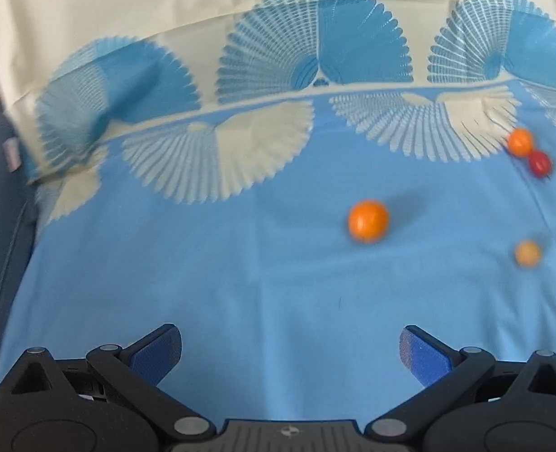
1. How far does the bedsheet at (257,288) lie from the point of view of this shot?
a) 20 cm b) 75 cm c) 31 cm d) 48 cm
c)
2. Let me know the depth of point (333,160).
a) 38 cm b) 80 cm
a)
3. Between point (464,331) and point (351,280), which is nearer the lens?
a) point (351,280) b) point (464,331)
b)
